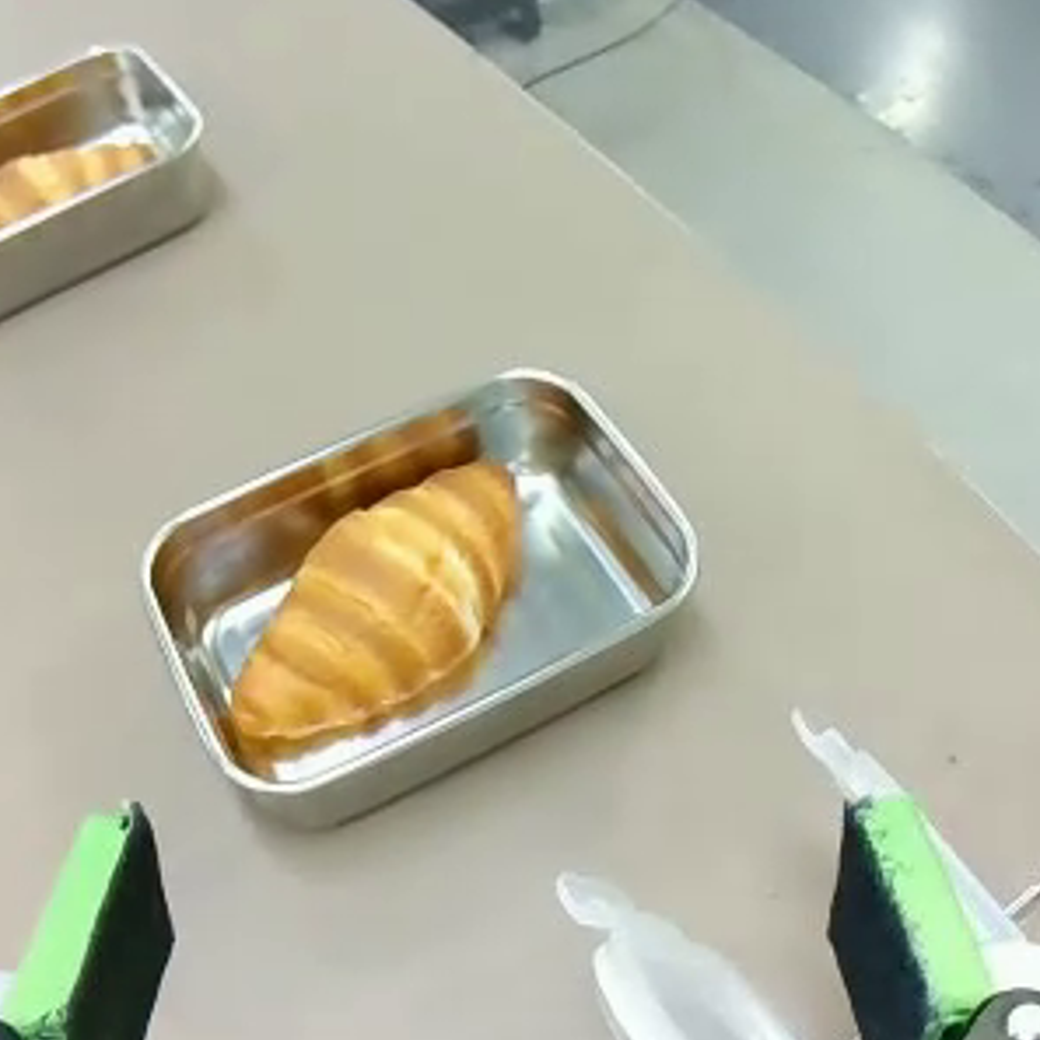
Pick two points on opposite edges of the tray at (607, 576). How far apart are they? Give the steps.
Actual size ~ 12.8 cm
Edges: (351, 442), (499, 740)
Apparent size = sqrt((499 - 351)**2 + (740 - 442)**2) = 333 px
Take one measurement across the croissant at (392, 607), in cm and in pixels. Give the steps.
Actual size ~ 11.9 cm
Edges: (240, 678), (520, 548)
Apparent size = sqrt((520 - 240)**2 + (678 - 548)**2) = 309 px
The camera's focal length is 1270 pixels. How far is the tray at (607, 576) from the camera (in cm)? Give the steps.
Distance = focal length * actual size / apparent size = 1270 * 12.8 / 333 = 48.8 cm
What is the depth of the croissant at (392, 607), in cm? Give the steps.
Distance = focal length * actual size / apparent size = 1270 * 11.9 / 309 = 48.9 cm
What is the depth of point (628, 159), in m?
2.005
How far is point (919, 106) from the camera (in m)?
2.001
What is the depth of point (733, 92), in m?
2.082
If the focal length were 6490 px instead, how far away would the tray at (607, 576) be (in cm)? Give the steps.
Distance = focal length * actual size / apparent size = 6490 * 12.8 / 333 = 249.5 cm
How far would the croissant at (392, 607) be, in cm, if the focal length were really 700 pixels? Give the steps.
Distance = focal length * actual size / apparent size = 700 * 11.9 / 309 = 27.0 cm
